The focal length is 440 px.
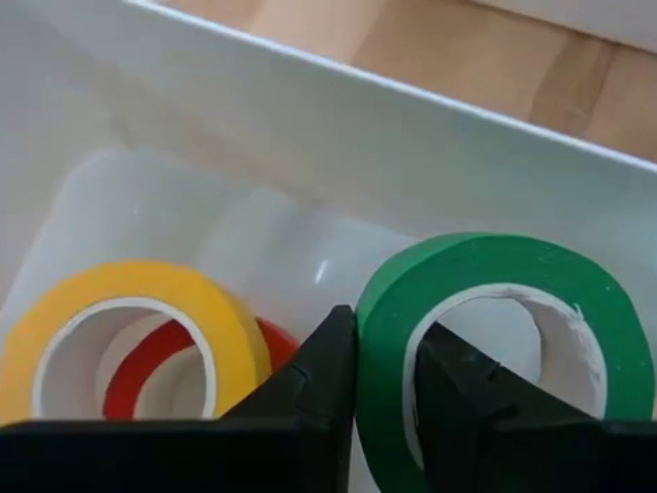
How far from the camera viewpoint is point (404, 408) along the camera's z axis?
0.284 feet

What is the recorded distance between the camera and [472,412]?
60 mm

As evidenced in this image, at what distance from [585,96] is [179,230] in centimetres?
18.0

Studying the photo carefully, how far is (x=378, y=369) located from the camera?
3.41 inches

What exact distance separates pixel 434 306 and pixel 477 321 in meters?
0.074

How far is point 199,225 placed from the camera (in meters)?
0.172

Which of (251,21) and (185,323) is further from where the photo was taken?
(251,21)

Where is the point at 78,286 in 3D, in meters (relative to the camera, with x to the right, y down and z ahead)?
(-0.063, 0.010, 0.112)

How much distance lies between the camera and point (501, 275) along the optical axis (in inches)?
3.50

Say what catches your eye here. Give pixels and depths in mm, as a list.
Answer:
- yellow tape roll (123,295): 110 mm
- green tape roll (512,269): 89 mm

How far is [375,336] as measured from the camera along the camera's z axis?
0.087 meters

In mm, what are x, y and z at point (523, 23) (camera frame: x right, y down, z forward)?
(87, -100, 196)

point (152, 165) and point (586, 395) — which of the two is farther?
point (152, 165)

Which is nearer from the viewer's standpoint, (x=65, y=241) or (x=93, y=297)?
(x=93, y=297)

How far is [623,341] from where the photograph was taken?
0.297 feet

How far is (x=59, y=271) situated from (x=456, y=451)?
0.154 meters

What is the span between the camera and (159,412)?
0.442ft
